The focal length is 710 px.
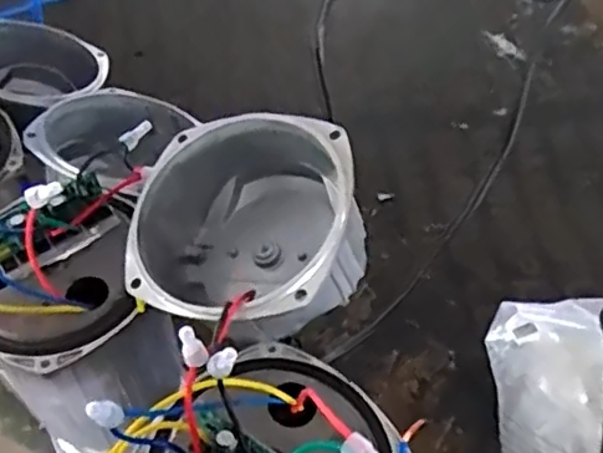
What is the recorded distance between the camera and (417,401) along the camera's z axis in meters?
0.646

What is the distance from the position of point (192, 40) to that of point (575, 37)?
0.511m

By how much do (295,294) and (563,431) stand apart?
0.299 m

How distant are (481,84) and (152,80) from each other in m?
0.451

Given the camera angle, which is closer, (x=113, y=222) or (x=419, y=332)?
(x=113, y=222)

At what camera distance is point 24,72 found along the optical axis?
67.4cm

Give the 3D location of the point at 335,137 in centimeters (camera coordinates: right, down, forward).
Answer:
(1.9, -5.2, 41.5)

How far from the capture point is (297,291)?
372 millimetres

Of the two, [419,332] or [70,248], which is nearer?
[70,248]

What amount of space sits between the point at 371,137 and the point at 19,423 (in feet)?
3.668

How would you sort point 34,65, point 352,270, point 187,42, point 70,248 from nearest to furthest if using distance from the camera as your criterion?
point 352,270 < point 70,248 < point 34,65 < point 187,42

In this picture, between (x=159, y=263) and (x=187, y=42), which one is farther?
(x=187, y=42)

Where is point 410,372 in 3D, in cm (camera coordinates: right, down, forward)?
(10.1, 13.5, 66.3)

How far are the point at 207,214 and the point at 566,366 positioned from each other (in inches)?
12.21

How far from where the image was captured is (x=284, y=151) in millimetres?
459

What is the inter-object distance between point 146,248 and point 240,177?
0.086 metres

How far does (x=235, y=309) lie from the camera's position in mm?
372

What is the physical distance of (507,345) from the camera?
55.7cm

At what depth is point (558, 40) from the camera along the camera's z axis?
93.0 centimetres

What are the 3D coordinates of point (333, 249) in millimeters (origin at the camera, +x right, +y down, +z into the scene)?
(17, 12, 377)

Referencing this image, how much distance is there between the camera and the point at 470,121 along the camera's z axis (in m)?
0.880

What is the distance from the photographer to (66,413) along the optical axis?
19.28 inches

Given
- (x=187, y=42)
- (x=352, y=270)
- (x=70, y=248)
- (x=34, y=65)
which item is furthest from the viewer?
(x=187, y=42)
